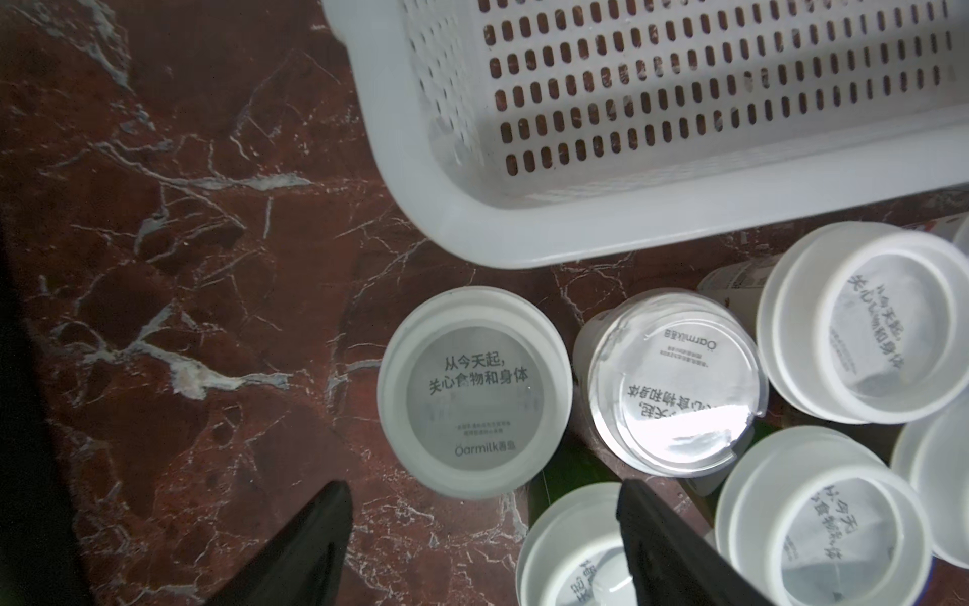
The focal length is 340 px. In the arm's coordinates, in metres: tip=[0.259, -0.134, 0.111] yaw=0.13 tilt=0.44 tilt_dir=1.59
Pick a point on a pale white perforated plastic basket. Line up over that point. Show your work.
Pale white perforated plastic basket: at (573, 129)
Where the gripper would land: (479, 441)
Offset right in the picture ~ 0.054 m
Offset up in the picture ~ 0.134 m
Picture right, in the arm's axes = (cos(yaw), sin(yaw)) = (cos(0.13), sin(0.13)) = (0.992, 0.130)
Picture up, in the arm's axes = (-sin(yaw), cos(yaw)) = (-0.130, 0.992)
Move = offset right * picture right + offset up * picture up = 0.054 * (0.992, 0.130) + 0.134 * (-0.130, 0.992) = (0.036, 0.140) m
New position = tip + move = (0.259, -0.134) + (0.036, 0.140) = (0.295, 0.006) m
Distance to move = sqrt(0.036**2 + 0.140**2) = 0.145 m
Lined up already (within 0.02 m)? 0.145 >= 0.02, so no
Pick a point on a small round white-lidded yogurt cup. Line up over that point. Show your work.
Small round white-lidded yogurt cup: at (476, 377)
Where the gripper would land: (479, 441)
Offset right in the picture ~ -0.001 m
Offset up in the picture ~ 0.022 m
Picture right, in the arm's axes = (cos(yaw), sin(yaw)) = (cos(0.13), sin(0.13)) = (0.992, 0.130)
Picture up, in the arm's axes = (-sin(yaw), cos(yaw)) = (-0.130, 0.992)
Move = offset right * picture right + offset up * picture up = -0.001 * (0.992, 0.130) + 0.022 * (-0.130, 0.992) = (-0.004, 0.022) m
New position = tip + move = (0.259, -0.134) + (-0.004, 0.022) = (0.255, -0.112) m
Distance to move = sqrt((-0.004)**2 + 0.022**2) = 0.022 m
Lined up already (within 0.02 m)? 0.022 >= 0.02, so no
